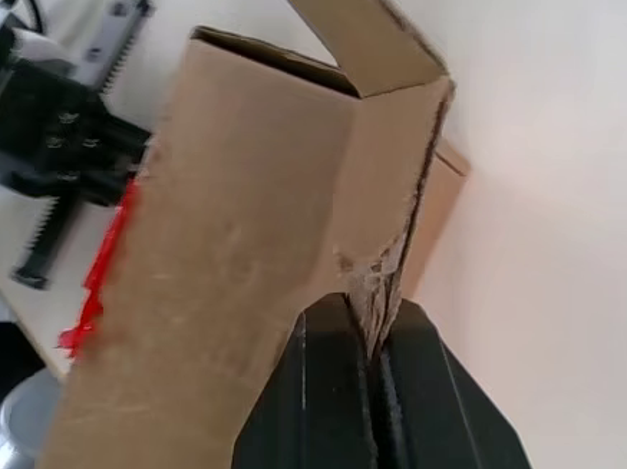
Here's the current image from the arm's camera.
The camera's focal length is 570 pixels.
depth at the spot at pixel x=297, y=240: 12.1cm
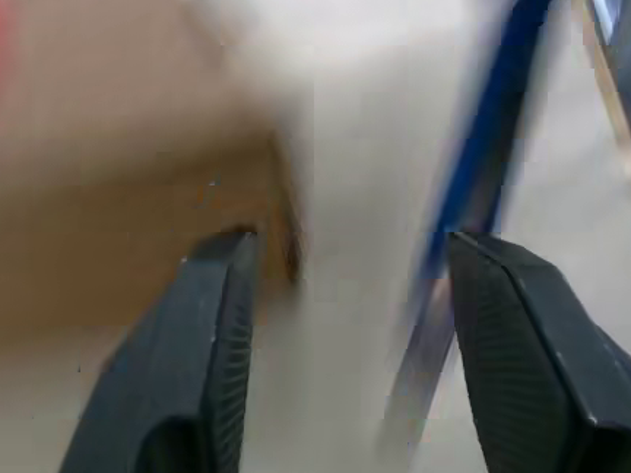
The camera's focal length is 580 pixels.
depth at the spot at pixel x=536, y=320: 6.8cm
